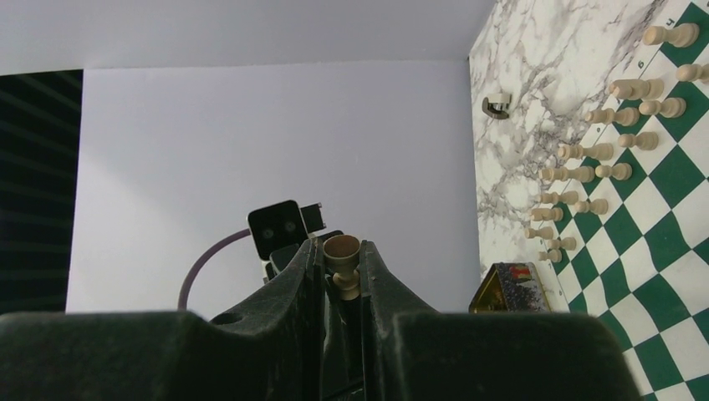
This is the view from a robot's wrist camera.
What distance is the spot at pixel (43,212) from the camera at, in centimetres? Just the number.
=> 203.1
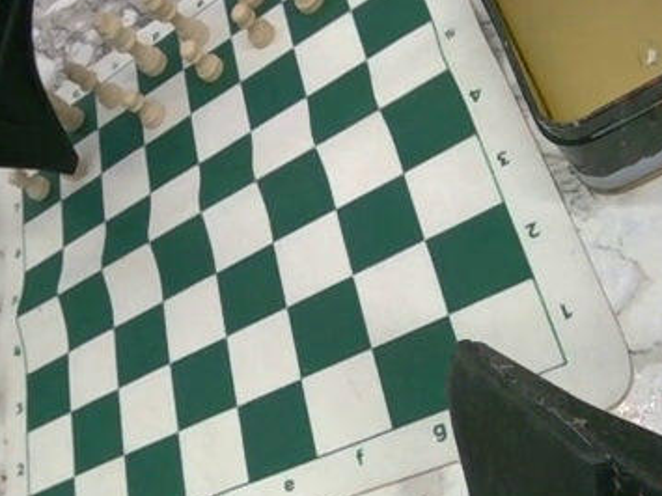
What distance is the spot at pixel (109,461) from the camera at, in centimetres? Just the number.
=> 41.1
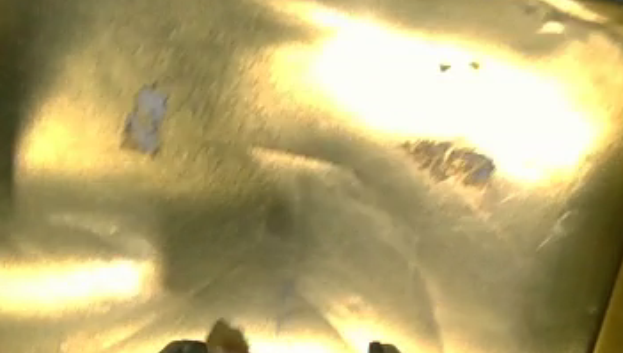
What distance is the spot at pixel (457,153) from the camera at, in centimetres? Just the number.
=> 18.7
